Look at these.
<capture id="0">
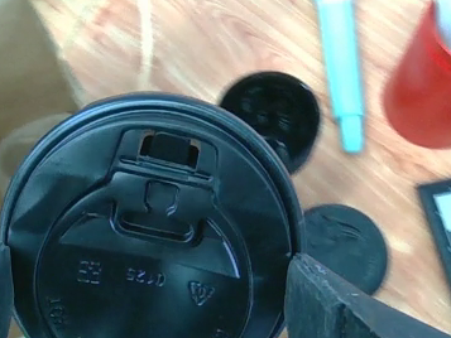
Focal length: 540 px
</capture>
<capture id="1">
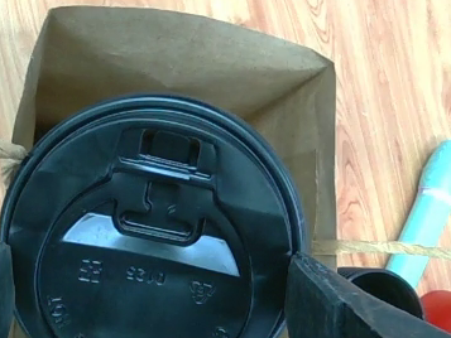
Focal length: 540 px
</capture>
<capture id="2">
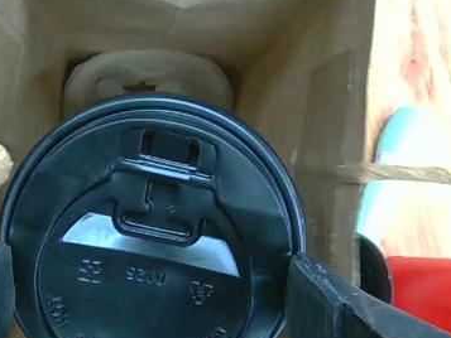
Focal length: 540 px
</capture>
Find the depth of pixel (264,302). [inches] ~5.7 inches
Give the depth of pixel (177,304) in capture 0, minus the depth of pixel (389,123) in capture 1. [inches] -17.8 inches
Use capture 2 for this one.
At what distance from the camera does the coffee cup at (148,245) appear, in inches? ~5.6 inches
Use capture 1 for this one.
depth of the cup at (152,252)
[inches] ~5.6 inches
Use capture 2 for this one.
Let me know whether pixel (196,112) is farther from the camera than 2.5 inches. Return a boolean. true
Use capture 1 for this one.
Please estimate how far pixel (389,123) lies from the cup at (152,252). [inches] ~19.7 inches
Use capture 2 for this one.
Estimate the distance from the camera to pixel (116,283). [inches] ~5.6 inches
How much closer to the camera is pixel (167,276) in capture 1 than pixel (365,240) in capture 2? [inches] 10.5 inches
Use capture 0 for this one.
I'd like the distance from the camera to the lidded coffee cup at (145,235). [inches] ~5.6 inches
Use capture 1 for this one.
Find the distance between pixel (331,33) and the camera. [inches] ~22.8 inches
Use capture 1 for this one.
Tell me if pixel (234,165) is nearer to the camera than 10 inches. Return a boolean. true
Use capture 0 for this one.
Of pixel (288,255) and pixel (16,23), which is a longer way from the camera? pixel (16,23)
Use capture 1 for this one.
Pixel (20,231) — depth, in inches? ~5.4 inches
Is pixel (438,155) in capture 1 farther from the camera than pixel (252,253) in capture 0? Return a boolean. true
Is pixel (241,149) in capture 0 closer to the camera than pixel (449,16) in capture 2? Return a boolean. true
